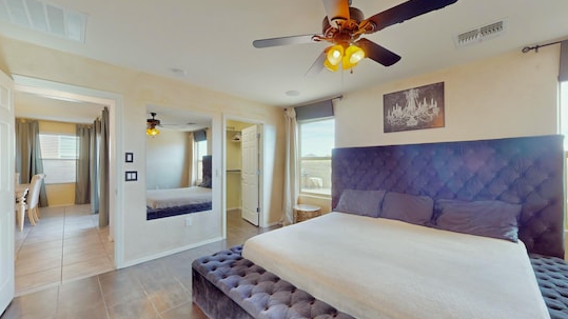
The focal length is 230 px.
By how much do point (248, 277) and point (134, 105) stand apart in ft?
8.39

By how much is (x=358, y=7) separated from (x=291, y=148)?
2956 mm

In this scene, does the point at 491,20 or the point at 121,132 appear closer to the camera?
the point at 491,20

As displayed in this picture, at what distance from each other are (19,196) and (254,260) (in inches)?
191

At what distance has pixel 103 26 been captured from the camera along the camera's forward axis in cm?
196

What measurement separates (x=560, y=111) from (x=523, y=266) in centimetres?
176

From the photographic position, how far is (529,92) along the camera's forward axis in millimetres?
2350

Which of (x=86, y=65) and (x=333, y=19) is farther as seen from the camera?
(x=86, y=65)

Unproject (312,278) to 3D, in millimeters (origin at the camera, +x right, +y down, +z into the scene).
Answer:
(181, 772, 1456)

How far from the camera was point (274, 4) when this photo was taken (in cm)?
169

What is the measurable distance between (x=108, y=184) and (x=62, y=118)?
3.33 meters

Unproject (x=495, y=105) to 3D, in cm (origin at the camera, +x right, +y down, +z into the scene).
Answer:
(233, -59, 253)

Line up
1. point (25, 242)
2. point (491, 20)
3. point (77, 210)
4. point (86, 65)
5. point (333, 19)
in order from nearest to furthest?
point (333, 19)
point (491, 20)
point (86, 65)
point (25, 242)
point (77, 210)

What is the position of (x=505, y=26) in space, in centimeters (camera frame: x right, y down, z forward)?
(186, -112, 195)

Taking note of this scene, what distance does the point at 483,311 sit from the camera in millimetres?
1075

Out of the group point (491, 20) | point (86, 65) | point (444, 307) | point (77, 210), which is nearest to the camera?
point (444, 307)

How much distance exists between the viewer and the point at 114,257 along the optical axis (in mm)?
2837

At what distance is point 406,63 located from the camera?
2.67 metres

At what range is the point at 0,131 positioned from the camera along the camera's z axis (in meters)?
1.86

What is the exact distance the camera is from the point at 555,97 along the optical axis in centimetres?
223

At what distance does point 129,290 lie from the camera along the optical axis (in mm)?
2270

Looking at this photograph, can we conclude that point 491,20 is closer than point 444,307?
No

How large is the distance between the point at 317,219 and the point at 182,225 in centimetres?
200
